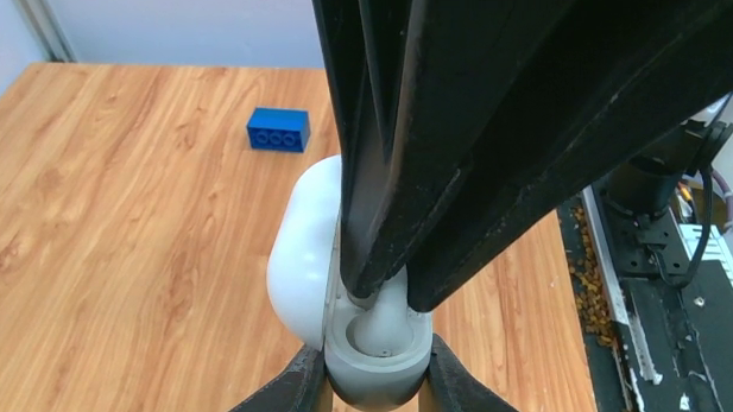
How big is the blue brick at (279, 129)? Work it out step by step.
Physical span ≈ 7.0 cm
Endpoints: (247, 127), (309, 132)
Span in the image = sqrt((309 - 247)^2 + (132 - 127)^2) = 62 px
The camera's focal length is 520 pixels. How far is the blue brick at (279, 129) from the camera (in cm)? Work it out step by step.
Depth = focal length * physical span / span in the image = 520 * 7.0 / 62 = 58.7 cm
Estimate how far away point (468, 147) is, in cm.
7.0
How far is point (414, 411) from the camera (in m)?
0.41
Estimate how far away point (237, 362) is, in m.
0.43
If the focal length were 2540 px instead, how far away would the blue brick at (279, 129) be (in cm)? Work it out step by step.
Depth = focal length * physical span / span in the image = 2540 * 7.0 / 62 = 286.8 cm
